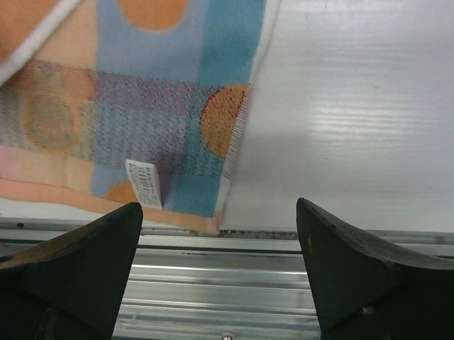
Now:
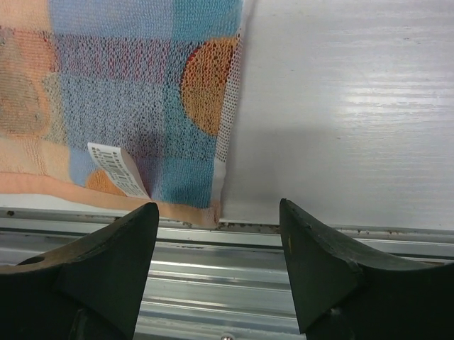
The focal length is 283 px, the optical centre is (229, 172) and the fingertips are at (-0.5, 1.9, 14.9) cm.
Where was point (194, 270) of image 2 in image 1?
[197, 273]
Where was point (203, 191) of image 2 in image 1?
[209, 202]
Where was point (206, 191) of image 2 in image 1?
[211, 203]
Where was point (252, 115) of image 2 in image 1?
[253, 137]
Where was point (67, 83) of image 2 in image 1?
[102, 110]
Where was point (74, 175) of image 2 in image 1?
[94, 187]
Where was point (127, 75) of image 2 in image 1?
[155, 107]
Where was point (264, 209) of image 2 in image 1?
[261, 217]
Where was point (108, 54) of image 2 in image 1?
[141, 89]
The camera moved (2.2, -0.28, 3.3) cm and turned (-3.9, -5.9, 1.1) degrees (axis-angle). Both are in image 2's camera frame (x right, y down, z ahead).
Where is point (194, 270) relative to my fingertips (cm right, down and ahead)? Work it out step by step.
Same point in image 1: (197, 273)
Lens distortion: small
Without the rotation = (197, 273) rotated by (3.9, 5.9, -1.1) degrees = (228, 252)
Shift in x = 228 - 194 = 34 px
Pixels from centre = 228 - 229 = -1 px
Depth = (focal length * move right - pixels from centre * move ahead) / shift = (283 * 2.2 - (-1) * 3.3) / 34 = (622.6 - (-3.3)) / 34 = 625.9 / 34 = 18.4 cm
Right of the camera = (x - centre x) * depth / focal length = (194 - 229) * 18.4 / 283 = -2.3 cm
Down from the camera = (y - centre y) * depth / focal length = (270 - 172) * 18.4 / 283 = 6.4 cm
From the fingertips = (right, down, depth) - fingertips = (-2.3, 6.4, 18.4) - (-0.5, 1.9, 14.9) = (-1.8, 4.5, 3.5) cm
Would closing now pinch that exact spot? no
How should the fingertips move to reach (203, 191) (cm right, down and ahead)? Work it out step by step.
Same point in image 1: (209, 202)
Lens distortion: small
Without the rotation = (209, 202) rotated by (3.9, 5.9, -1.1) degrees = (239, 183)
Shift in x = 239 - 203 = 36 px
Pixels from centre = 239 - 229 = 10 px
Depth = (focal length * move right - pixels from centre * move ahead) / shift = (283 * 2.2 - 10 * 3.3) / 36 = (622.6 - 33) / 36 = 589.6 / 36 = 16.4 cm
Right of the camera = (x - centre x) * depth / focal length = (203 - 229) * 16.4 / 283 = -1.5 cm
Down from the camera = (y - centre y) * depth / focal length = (191 - 172) * 16.4 / 283 = 1.1 cm
From the fingertips = (right, down, depth) - fingertips = (-1.5, 1.1, 16.4) - (-0.5, 1.9, 14.9) = (-1.0, -0.8, 1.5) cm
Would closing now pinch that exact spot? no
